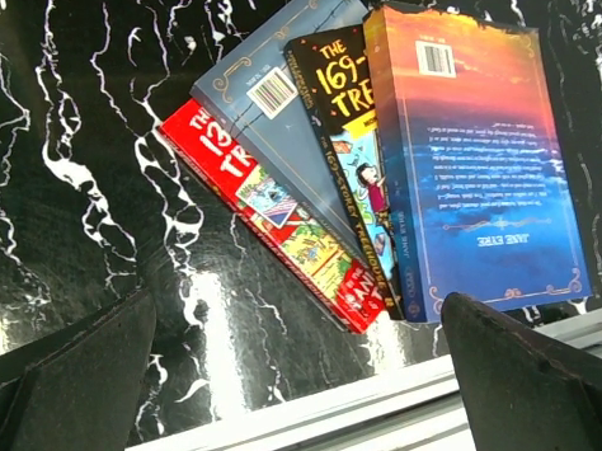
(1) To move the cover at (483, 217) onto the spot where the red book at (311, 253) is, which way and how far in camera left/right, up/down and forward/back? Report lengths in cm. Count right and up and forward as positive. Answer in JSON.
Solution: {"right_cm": -11.3, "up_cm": -2.4, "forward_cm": 1.7}
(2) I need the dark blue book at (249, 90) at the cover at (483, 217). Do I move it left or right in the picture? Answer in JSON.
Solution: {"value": "right"}
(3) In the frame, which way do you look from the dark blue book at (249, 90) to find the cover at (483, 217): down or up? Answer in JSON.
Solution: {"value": "down"}
